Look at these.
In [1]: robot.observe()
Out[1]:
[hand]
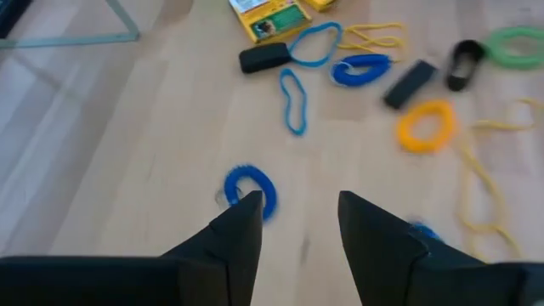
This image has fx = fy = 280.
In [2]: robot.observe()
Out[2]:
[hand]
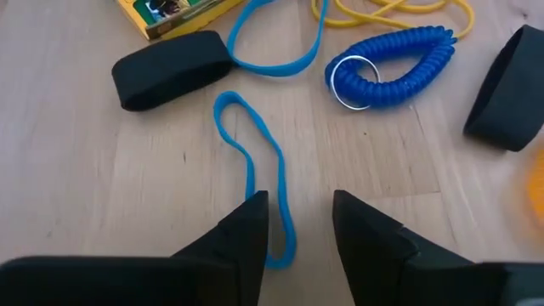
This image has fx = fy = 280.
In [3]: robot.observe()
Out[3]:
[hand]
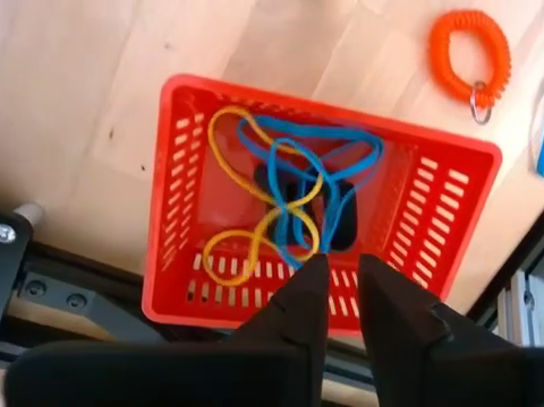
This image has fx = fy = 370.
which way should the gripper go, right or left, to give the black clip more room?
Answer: Left.
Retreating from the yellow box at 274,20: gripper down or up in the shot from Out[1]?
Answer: Down.
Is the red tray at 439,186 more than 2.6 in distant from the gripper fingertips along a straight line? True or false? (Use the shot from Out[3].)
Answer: True.
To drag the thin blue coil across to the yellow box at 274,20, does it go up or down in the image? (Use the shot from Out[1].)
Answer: Up.
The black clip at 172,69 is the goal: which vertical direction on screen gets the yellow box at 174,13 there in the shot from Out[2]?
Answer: Down.
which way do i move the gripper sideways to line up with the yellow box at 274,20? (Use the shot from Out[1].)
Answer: Left.
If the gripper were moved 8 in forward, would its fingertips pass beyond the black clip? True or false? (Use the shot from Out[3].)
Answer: True.
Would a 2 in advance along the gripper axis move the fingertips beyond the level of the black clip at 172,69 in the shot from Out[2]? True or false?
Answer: True.
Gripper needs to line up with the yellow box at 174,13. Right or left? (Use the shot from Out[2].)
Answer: Left.
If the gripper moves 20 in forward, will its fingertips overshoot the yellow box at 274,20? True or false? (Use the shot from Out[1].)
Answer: True.
